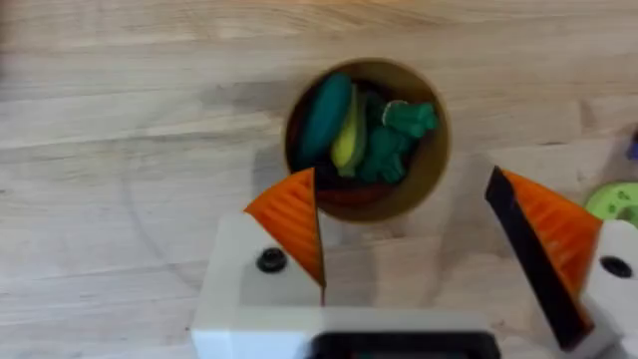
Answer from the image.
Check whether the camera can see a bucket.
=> Yes
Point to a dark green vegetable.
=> column 326, row 113
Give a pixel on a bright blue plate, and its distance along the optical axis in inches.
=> Not found
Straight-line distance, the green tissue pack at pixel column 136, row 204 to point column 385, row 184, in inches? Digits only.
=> Not visible
